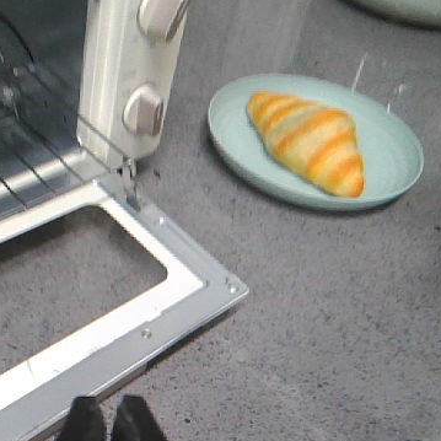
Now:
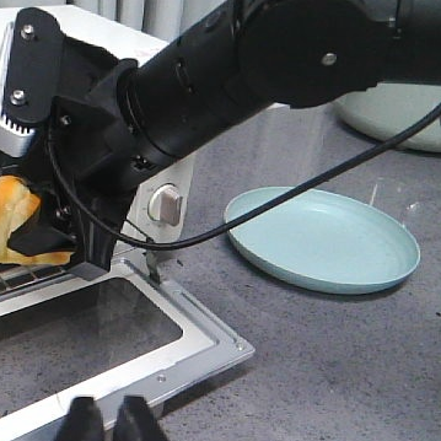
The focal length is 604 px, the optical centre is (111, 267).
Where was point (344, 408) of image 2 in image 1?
[342, 347]
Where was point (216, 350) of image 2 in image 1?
[206, 293]
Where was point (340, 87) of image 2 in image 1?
moved
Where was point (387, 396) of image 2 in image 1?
[386, 330]
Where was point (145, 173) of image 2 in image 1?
moved
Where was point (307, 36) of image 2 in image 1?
moved
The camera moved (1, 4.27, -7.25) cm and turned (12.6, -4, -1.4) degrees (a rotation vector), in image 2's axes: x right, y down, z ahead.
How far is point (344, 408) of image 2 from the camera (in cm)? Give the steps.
In image 1: (342, 347)
Lens distortion: small
Without the rotation = (342, 347) rotated by (-12.6, 4, 1.4) degrees = (403, 500)
Disparity in y = 500 - 408 = 92 px
Pixels from centre = 500 - 267 = 233 px
Depth = (focal length * move down - pixels from centre * move ahead) / disparity = (604 * 4.27 - 233 * (-7.25)) / 92 = (2579.08 - (-1689.25)) / 92 = 4268.33 / 92 = 46.4 cm
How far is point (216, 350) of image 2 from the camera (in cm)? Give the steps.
In image 1: (206, 293)
Lens distortion: small
Without the rotation = (206, 293) rotated by (-12.6, 4, 1.4) degrees = (252, 434)
Disparity in y = 434 - 350 = 84 px
Pixels from centre = 434 - 267 = 167 px
Depth = (focal length * move down - pixels from centre * move ahead) / disparity = (604 * 4.27 - 167 * (-7.25)) / 84 = (2579.08 - (-1210.75)) / 84 = 3789.83 / 84 = 45.1 cm
